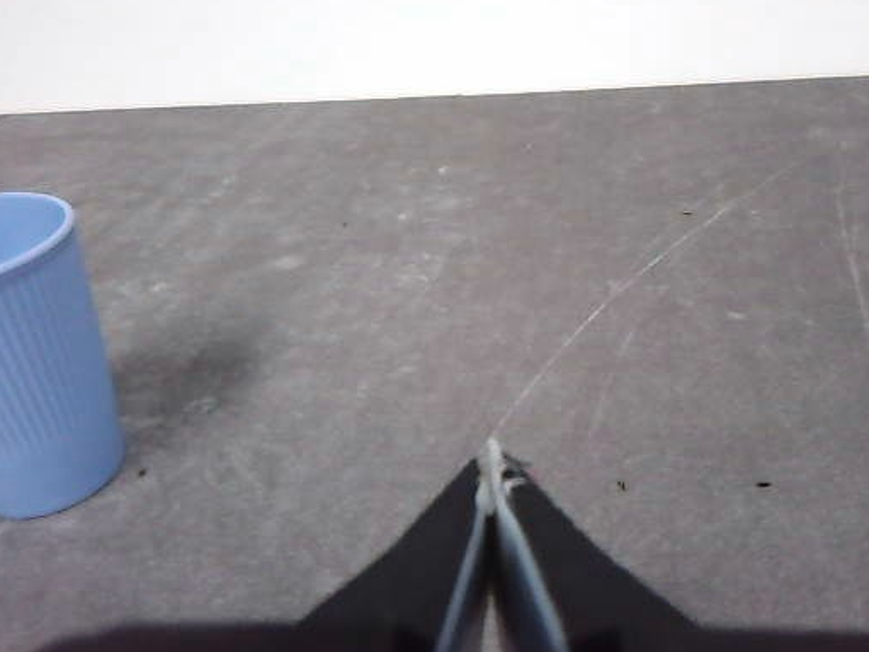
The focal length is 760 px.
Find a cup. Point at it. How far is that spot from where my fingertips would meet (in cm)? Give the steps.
Where the fingertips would meet: at (492, 477), depth ≈ 13.4 cm
Cup: at (28, 426), depth ≈ 27.2 cm
Forward = object depth − fingertip depth = 27.2 − 13.4 = 13.8 cm
Right of the fingertips ≈ -16.4 cm
Down from the fingertips ≈ 0.8 cm
Distance = √(forward² + right² + down²) = √(13.8² + (-16.4)² + 0.8²) = 21.4 cm
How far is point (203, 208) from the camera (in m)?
0.545
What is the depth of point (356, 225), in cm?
50.8
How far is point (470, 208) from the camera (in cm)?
52.0
